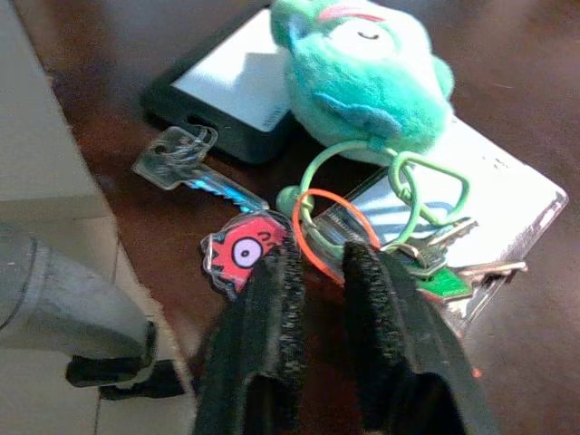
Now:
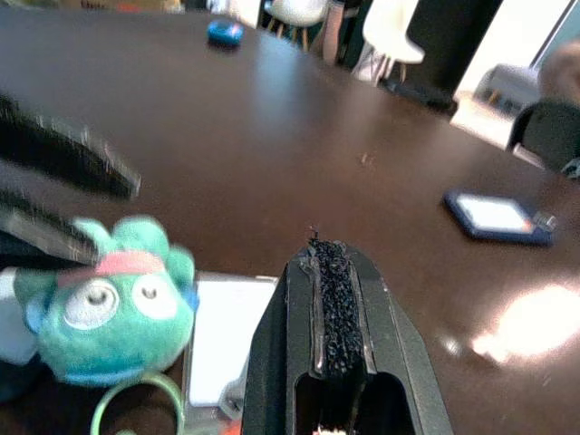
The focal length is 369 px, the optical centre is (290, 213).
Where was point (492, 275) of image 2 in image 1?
out of view
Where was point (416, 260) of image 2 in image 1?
out of view
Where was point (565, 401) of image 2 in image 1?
out of view
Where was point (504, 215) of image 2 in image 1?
out of view
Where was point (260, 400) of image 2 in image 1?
on the gripper
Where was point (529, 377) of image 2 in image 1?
out of view
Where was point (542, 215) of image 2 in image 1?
out of view
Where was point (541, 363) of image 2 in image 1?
out of view
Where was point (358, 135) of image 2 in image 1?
out of view
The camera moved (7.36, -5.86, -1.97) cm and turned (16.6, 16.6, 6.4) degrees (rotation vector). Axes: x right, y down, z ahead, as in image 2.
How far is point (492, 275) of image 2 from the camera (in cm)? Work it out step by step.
Match in image 1: out of view, so can't triangulate
Depth by eye ≈ 32.0 cm
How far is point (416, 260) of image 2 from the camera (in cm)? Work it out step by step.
Match in image 1: out of view, so can't triangulate
Depth by eye ≈ 31.4 cm
